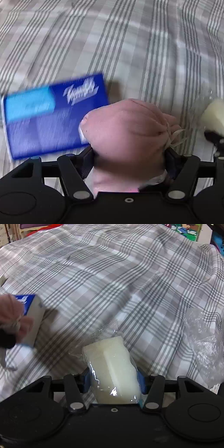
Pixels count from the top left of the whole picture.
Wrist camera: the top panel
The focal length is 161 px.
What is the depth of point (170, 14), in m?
0.365
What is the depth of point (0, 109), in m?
0.194
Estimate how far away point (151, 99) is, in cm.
26.7
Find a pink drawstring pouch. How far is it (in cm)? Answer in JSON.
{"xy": [128, 128], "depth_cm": 11.9}
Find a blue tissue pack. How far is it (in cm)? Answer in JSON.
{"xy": [52, 113], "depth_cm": 17.6}
